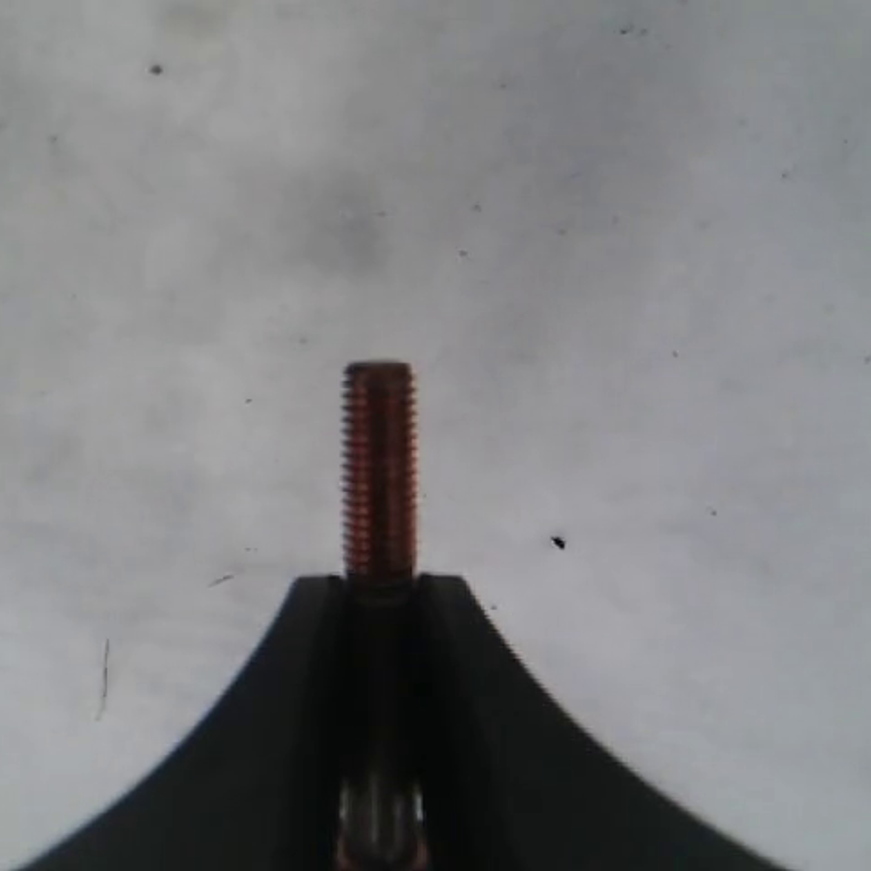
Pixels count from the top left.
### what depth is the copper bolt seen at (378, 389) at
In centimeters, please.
11.1

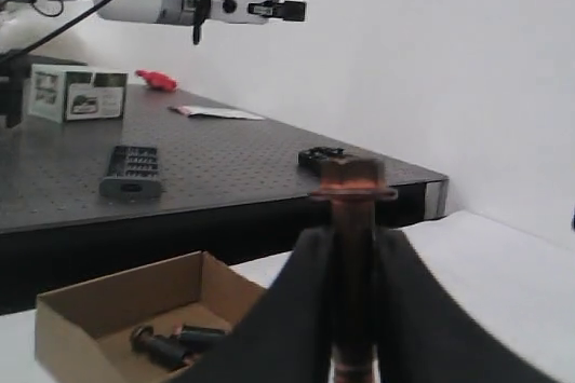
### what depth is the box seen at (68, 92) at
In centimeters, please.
97.0

